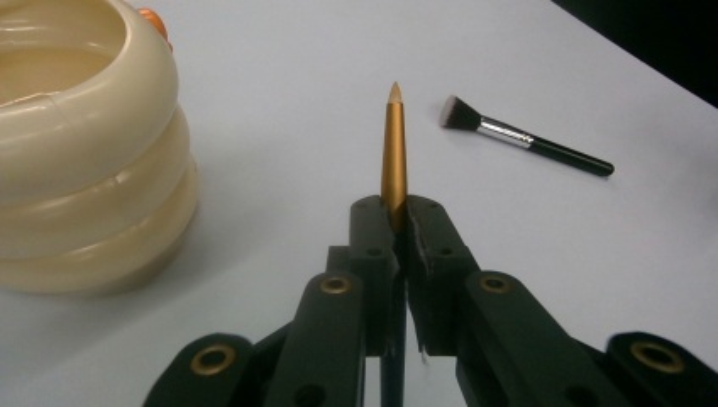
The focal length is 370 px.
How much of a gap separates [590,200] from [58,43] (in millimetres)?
340

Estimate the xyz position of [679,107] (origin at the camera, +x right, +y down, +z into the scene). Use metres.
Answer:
(0.350, -0.105, 0.398)

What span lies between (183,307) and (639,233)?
312 mm

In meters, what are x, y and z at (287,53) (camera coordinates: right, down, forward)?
(-0.060, -0.125, 0.306)

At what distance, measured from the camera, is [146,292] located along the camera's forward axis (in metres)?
0.175

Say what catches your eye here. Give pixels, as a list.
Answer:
- thin brush (393, 143)

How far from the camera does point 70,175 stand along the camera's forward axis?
0.116 m

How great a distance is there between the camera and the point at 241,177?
0.738 feet

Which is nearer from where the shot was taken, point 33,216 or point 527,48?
point 33,216

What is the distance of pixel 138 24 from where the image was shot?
0.441 feet

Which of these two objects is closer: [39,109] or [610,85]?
[39,109]

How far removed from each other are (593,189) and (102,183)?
32.3cm

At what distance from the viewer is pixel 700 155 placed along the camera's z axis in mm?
353

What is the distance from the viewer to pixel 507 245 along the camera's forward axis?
240 millimetres

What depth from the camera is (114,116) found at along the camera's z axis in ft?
0.385

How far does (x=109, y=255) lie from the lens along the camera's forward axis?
0.155 meters

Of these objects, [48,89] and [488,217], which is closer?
[48,89]
